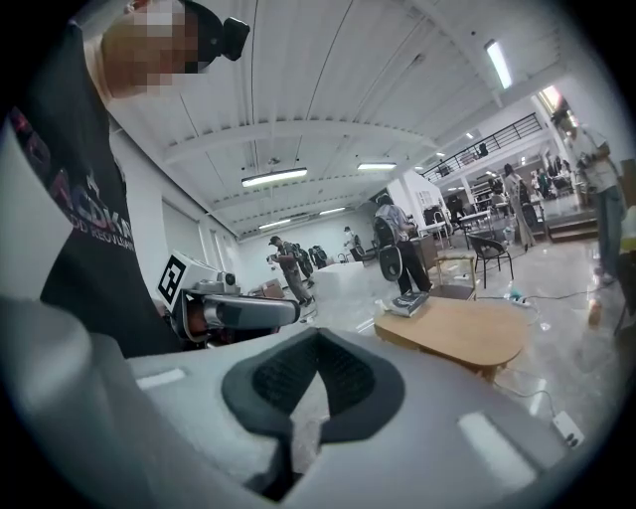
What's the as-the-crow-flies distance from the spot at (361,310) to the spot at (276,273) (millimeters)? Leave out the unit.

3563

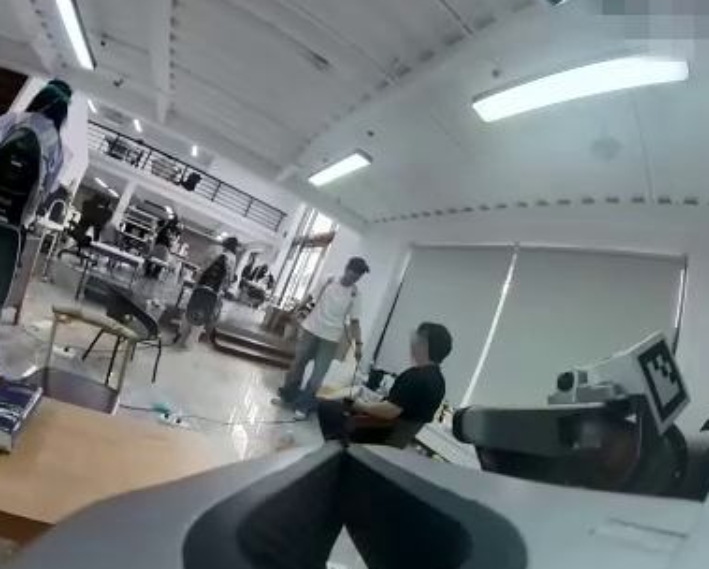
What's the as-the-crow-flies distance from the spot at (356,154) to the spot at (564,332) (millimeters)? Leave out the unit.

2710

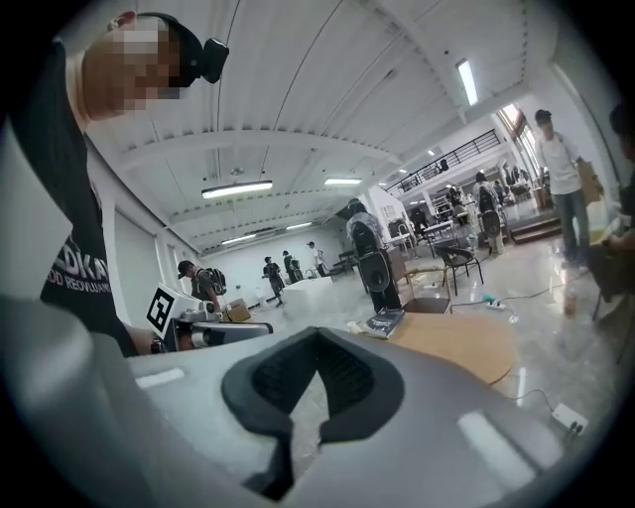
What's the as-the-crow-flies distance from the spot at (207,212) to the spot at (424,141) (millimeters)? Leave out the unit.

5504

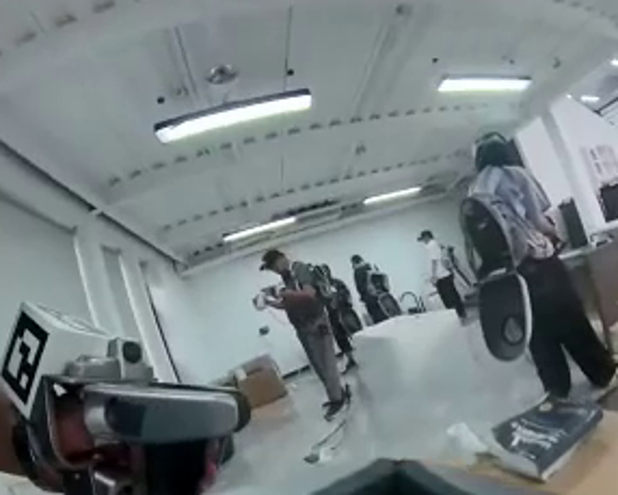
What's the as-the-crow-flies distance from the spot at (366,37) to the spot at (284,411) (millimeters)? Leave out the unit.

4126

